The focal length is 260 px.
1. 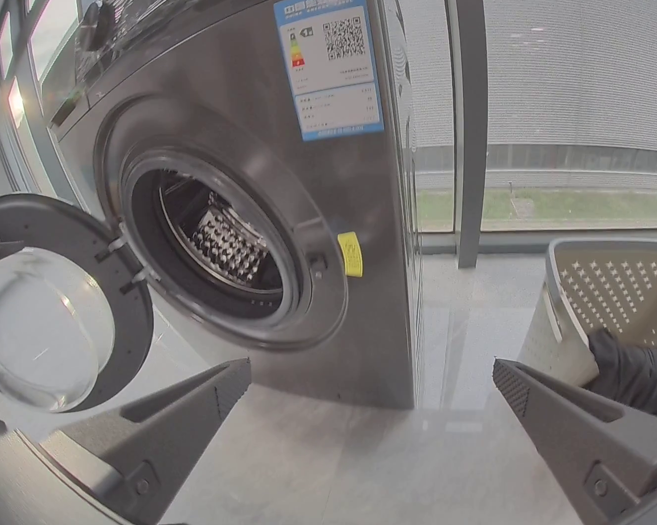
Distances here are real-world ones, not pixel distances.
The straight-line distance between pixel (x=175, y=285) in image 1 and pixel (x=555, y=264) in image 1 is 26.5 in.
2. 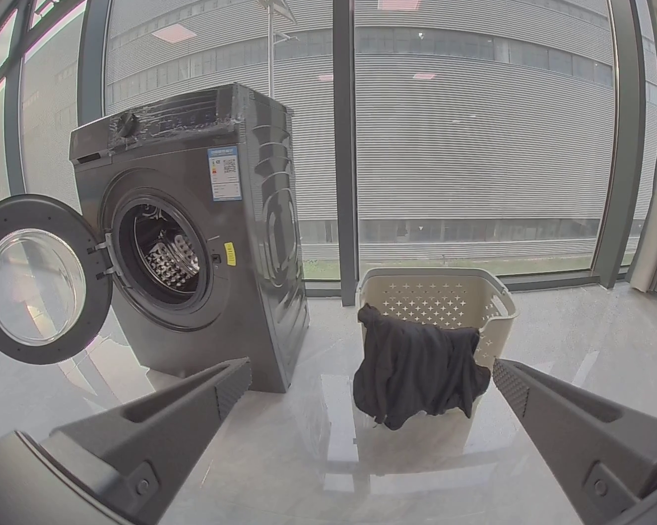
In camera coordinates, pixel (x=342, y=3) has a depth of 26.6 in.
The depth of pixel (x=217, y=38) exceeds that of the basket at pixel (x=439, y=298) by 5.5 in.
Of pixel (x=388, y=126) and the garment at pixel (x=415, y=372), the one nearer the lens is the garment at pixel (x=415, y=372).
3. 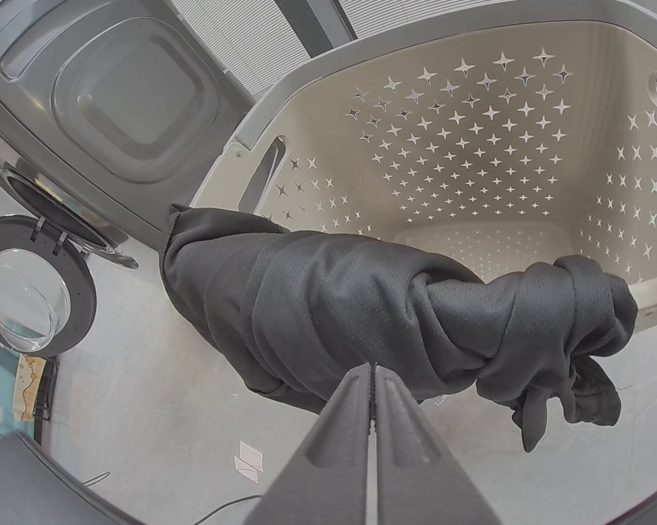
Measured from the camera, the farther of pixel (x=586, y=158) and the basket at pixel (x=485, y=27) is pixel (x=586, y=158).
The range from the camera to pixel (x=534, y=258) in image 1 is 30.4 in.
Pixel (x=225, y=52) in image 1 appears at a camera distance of 6.4 in.
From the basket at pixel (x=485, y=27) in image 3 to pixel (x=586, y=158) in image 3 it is 7.7 in.
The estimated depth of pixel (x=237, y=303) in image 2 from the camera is 24.9 in.
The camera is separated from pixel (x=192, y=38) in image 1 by 6.3 in.
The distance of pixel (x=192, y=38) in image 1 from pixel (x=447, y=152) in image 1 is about 30.2 in.
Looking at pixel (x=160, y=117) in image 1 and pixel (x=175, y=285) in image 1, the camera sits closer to pixel (x=160, y=117) in image 1.
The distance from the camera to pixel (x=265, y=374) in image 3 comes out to 6.5 in.
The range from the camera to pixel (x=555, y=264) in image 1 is 12.7 in.
